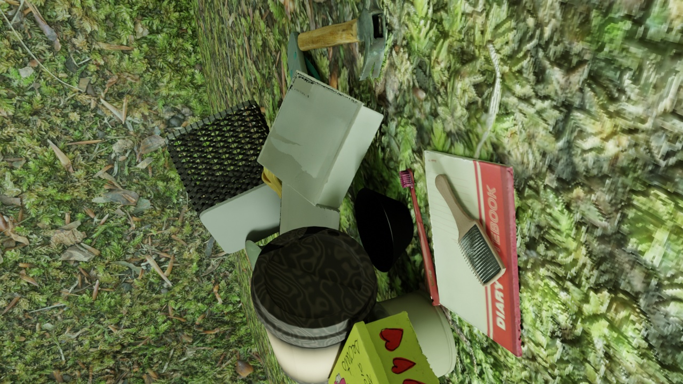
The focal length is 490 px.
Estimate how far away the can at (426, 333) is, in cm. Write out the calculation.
Edge pixels: (376, 302), (452, 371)
Actual size across the line of sight ≈ 14.6 cm
Apparent size = √((452 - 376)² + (371 - 302)²) = 103 px
Depth = focal length × actual size / apparent size = 490 × 14.6 / 103 = 69.5 cm
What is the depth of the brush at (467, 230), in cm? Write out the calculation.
Edge pixels: (436, 176), (495, 281)
Actual size across the line of sight ≈ 13.3 cm
Apparent size = √((495 - 436)² + (281 - 176)²) = 120 px
Depth = focal length × actual size / apparent size = 490 × 13.3 / 120 = 54.3 cm
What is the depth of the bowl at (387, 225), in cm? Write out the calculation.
Edge pixels: (364, 188), (387, 271)
Actual size across the line of sight ≈ 12.6 cm
Apparent size = √((387 - 364)² + (271 - 188)²) = 86 px
Depth = focal length × actual size / apparent size = 490 × 12.6 / 86 = 71.8 cm
